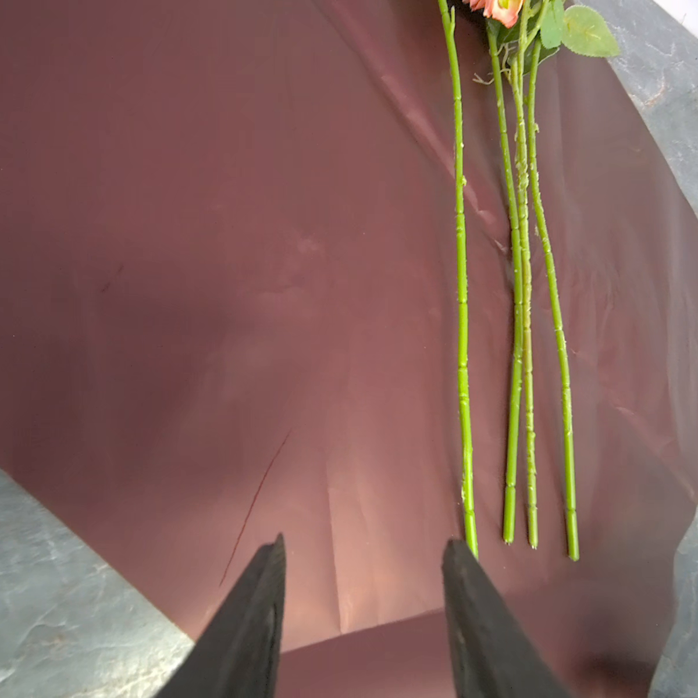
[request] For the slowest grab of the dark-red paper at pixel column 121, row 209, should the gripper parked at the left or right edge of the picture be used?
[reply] right
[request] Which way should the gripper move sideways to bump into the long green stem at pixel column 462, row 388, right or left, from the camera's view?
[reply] right
